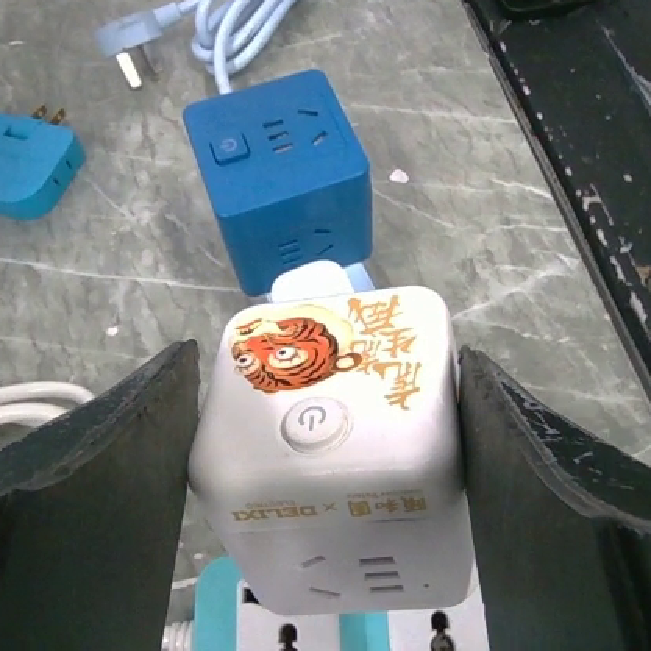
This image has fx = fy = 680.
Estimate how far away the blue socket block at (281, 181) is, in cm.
24.8
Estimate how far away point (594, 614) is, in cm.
6.1
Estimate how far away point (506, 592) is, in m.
0.10
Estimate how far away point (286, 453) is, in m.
0.13
